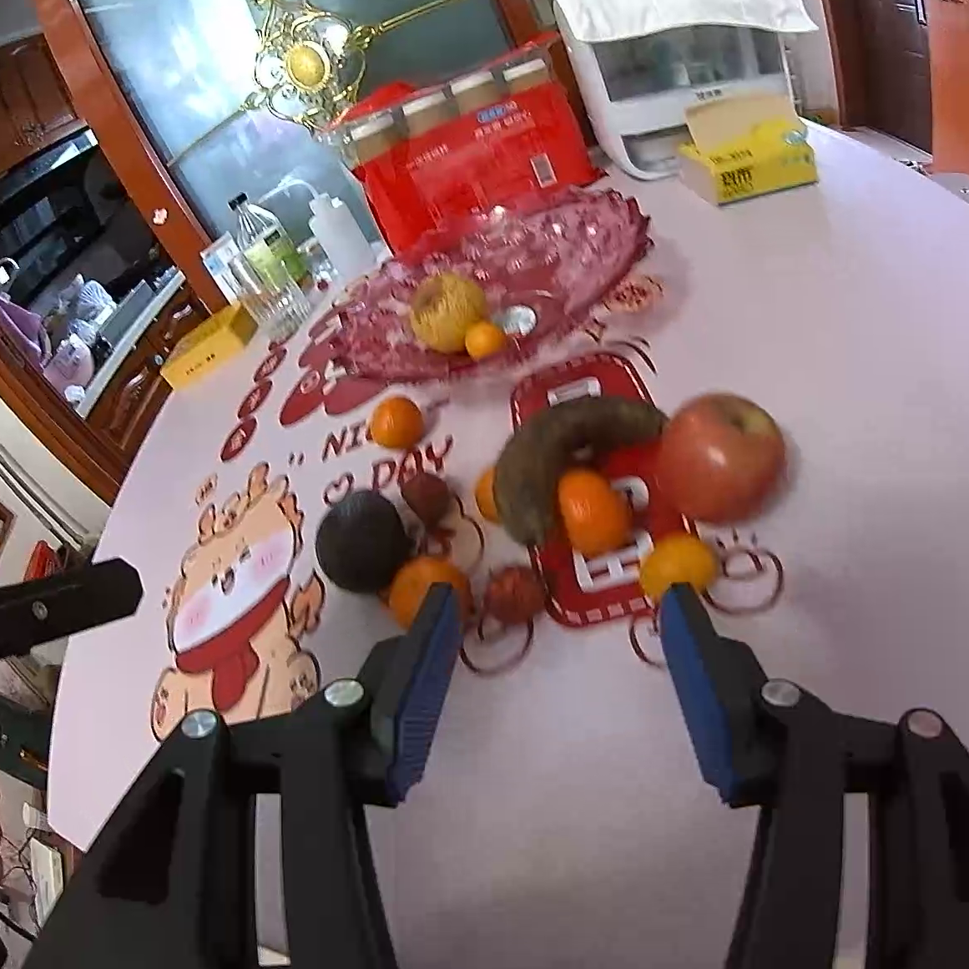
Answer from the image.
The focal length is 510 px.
Planning a pinch grasp on the red apple @ column 719, row 457: how wide is it?
[A] 2.0 centimetres [B] 6.4 centimetres [C] 3.5 centimetres [D] 11.7 centimetres
[B]
Length of the straight line joining the yellow pear-like fruit @ column 448, row 311 and the red apple @ column 719, row 457?
[A] 26.0 centimetres [B] 12.3 centimetres
[A]
Depth comparison between the yellow pear-like fruit @ column 448, row 311 and the red apple @ column 719, row 457: which is farther?
[A] the red apple [B] the yellow pear-like fruit
[B]
What's the straight distance from the brown overripe banana @ column 559, row 443 over to the dark avocado @ column 363, row 541?
[A] 3.2 centimetres [B] 5.1 centimetres [C] 7.9 centimetres [D] 12.3 centimetres
[D]
